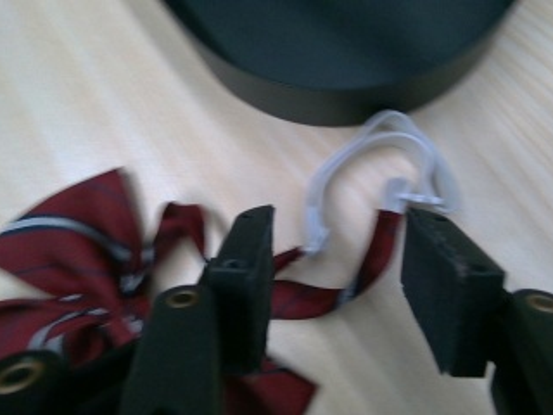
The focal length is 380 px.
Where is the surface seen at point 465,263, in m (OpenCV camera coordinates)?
(0.036, 0.011, 0.069)

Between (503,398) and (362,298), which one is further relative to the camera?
(362,298)

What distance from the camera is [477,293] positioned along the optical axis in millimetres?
68

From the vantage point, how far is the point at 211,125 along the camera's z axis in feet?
0.55

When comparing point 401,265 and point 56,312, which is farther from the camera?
point 56,312

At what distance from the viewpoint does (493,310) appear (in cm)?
6.8

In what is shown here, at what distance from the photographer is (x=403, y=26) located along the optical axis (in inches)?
6.35

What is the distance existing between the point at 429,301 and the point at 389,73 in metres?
0.11

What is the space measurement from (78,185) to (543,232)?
18.6cm

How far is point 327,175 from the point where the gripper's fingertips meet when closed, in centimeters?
4.8

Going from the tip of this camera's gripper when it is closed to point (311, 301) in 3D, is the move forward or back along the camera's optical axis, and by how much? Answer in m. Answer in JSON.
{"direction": "forward", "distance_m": 0.028}

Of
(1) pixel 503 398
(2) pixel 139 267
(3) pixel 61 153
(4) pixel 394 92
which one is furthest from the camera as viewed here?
(3) pixel 61 153

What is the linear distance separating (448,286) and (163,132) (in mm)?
139

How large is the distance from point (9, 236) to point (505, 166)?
0.643 feet

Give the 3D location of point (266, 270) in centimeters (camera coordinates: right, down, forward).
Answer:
(-0.2, 1.4, 8.5)

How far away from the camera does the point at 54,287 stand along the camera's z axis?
0.492 feet

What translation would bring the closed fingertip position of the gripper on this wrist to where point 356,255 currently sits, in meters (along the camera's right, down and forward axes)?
(0.015, 0.012, 0.033)

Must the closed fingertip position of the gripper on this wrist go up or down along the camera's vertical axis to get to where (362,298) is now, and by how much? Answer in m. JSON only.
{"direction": "down", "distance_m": 0.028}

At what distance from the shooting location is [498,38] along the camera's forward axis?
0.16 metres

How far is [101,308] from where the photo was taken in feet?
0.47

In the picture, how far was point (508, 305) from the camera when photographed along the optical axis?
0.213ft

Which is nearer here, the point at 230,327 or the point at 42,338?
the point at 230,327

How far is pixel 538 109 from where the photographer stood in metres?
0.15

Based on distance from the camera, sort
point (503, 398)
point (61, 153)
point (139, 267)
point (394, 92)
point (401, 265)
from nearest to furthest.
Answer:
point (503, 398), point (401, 265), point (394, 92), point (139, 267), point (61, 153)

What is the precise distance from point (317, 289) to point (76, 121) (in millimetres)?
134

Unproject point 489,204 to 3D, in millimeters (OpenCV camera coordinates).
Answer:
(84, -1, 142)

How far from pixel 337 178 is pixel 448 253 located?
0.08 metres
